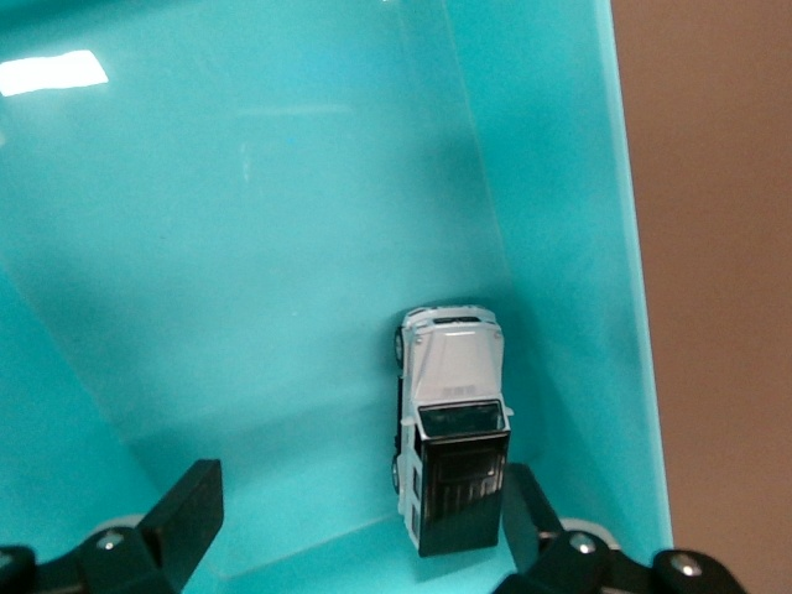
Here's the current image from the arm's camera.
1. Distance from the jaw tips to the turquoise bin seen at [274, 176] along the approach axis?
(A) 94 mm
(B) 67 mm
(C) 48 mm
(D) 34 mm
(B) 67 mm
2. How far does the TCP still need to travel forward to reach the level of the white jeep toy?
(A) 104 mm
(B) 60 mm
(B) 60 mm
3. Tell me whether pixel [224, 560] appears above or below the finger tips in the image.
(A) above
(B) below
(B) below
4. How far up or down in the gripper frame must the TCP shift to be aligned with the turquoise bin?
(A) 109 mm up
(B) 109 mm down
(A) 109 mm up
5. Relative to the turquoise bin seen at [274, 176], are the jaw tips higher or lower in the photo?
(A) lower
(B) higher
(A) lower
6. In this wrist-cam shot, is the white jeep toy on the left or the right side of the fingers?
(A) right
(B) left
(A) right
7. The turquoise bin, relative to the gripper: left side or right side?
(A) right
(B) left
(B) left
